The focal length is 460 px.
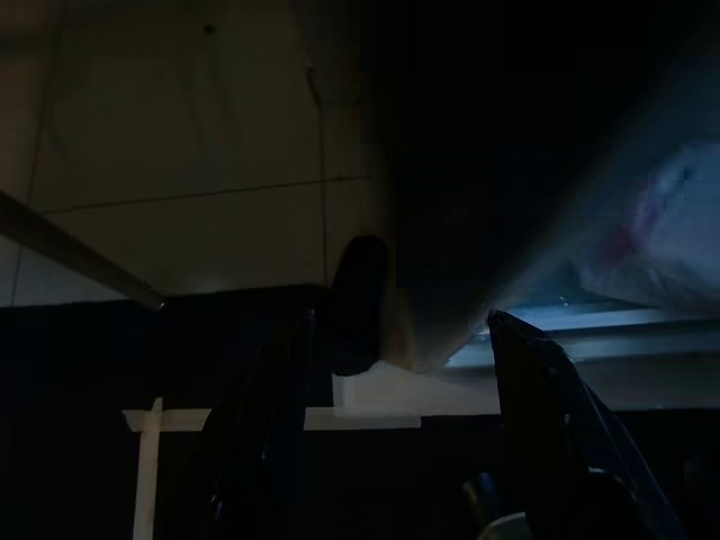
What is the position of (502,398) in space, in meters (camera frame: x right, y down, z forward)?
(0.031, 0.030, 0.102)

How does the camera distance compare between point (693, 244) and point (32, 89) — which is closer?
point (693, 244)

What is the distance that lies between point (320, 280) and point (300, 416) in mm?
651

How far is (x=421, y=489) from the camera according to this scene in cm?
64.2

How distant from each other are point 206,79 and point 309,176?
305 mm

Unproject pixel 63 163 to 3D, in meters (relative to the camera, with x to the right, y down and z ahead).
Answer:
(-0.579, -0.197, 0.865)

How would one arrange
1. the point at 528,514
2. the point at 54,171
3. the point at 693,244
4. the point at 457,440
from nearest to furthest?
the point at 528,514 < the point at 693,244 < the point at 457,440 < the point at 54,171

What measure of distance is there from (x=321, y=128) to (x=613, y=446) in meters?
0.80

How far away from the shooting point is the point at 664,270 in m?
0.32

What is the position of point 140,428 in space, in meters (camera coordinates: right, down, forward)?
(-0.354, 0.255, 0.709)

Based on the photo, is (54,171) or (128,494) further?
(54,171)

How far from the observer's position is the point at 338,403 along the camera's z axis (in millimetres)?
686

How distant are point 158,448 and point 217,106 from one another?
1.987ft

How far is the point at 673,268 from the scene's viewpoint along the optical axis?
1.029 feet

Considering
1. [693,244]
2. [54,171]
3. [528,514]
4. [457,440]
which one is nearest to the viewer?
[528,514]

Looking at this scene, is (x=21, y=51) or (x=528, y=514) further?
(x=21, y=51)

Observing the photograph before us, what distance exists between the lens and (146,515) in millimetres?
676

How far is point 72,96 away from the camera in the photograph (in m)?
0.90

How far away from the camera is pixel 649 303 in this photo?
0.35 metres

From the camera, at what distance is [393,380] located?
26.97 inches

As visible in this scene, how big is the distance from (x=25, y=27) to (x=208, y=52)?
0.43 meters

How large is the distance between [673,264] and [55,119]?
3.449ft

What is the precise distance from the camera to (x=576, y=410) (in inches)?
2.92
